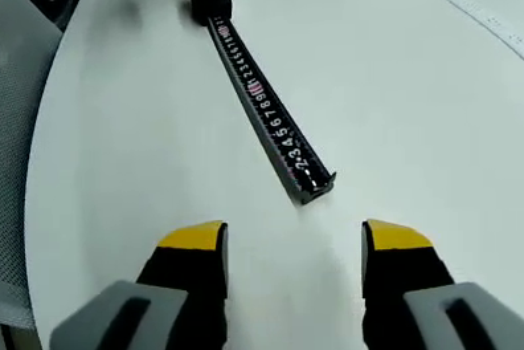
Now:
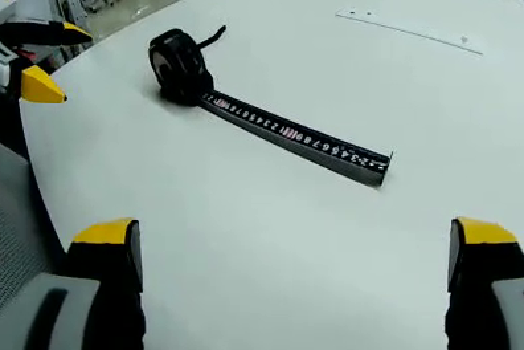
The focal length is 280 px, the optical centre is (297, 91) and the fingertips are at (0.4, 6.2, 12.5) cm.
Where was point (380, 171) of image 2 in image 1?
[311, 192]
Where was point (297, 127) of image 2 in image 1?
[264, 85]
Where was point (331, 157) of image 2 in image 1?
[271, 137]
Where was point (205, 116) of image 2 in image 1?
[206, 38]
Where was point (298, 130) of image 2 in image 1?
[264, 89]
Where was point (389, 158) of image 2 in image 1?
[330, 178]
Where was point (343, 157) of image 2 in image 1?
[283, 145]
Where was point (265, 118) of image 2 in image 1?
[246, 62]
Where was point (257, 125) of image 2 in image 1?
[234, 65]
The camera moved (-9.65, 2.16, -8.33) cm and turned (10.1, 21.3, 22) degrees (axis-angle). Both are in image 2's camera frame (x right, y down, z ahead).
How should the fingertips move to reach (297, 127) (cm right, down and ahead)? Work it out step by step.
Same point in image 1: (264, 85)
Lens distortion: small
Corrected for the turn = (264, 85) rotated by (-10.1, -21.3, -22) degrees = (159, 173)
Shift in x = 159 - 297 = -138 px
Pixels from centre = 159 - 297 = -138 px
Depth = (focal length * move right - pixels from centre * move ahead) / shift = (280 * (-9.65) - (-138) * (-8.33)) / (-138) = (-2702 - 1149.54) / (-138) = -3851.54 / (-138) = 27.9 cm
Right of the camera = (x - centre x) * depth / focal length = (297 - 297) * 27.9 / 280 = 0.0 cm
Down from the camera = (y - centre y) * depth / focal length = (127 - 91) * 27.9 / 280 = 3.6 cm
Offset = (right, down, depth) - fingertips = (0.0, 3.6, 27.9) - (0.4, 6.2, 12.5) = (-0.4, -2.6, 15.4) cm
Between the fingers? no
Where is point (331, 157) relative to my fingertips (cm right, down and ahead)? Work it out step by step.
Same point in image 1: (271, 137)
Lens distortion: small
Corrected for the turn = (271, 137) rotated by (-10.1, -21.3, -22) degrees = (189, 226)
Shift in x = 189 - 331 = -142 px
Pixels from centre = 189 - 297 = -108 px
Depth = (focal length * move right - pixels from centre * move ahead) / shift = (280 * (-9.65) - (-108) * (-8.33)) / (-142) = (-2702 - 899.64) / (-142) = -3601.64 / (-142) = 25.4 cm
Right of the camera ~ 3.2 cm
Down from the camera ~ 6.1 cm
Offset = (right, down, depth) - fingertips = (3.2, 6.1, 25.4) - (0.4, 6.2, 12.5) = (2.8, -0.1, 12.9) cm
Between the fingers? no
